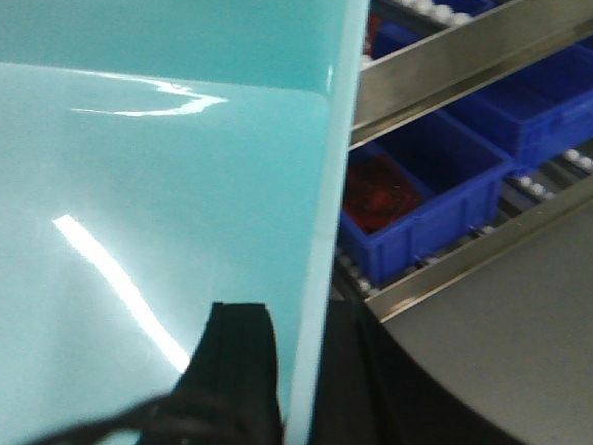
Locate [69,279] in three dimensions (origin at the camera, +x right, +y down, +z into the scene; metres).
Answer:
(-0.090, 0.022, 0.201)

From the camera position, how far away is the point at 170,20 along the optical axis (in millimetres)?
200

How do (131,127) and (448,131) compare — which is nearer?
(131,127)

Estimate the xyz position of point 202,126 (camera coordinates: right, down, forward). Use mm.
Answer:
(-40, -41, 216)

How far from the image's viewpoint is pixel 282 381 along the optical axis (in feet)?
0.301

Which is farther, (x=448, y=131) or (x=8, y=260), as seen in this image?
(x=448, y=131)

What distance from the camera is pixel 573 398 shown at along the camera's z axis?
1.095m

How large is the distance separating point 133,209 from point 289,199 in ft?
0.210

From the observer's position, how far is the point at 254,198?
21.1 cm

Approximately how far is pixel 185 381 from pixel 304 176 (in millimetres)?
138

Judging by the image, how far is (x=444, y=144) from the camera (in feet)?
3.733

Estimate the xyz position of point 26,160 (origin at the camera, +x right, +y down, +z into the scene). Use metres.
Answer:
(-0.111, -0.025, 0.206)

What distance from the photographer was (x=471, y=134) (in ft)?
3.430

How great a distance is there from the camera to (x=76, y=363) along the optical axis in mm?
190

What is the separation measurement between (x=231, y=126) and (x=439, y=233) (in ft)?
2.925

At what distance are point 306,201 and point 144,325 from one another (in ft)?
0.263

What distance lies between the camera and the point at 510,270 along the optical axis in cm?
104.8

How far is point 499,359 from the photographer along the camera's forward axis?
1.089m

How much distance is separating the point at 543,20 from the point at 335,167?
0.691 meters

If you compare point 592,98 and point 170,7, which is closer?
point 170,7

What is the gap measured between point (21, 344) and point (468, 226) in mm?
1015
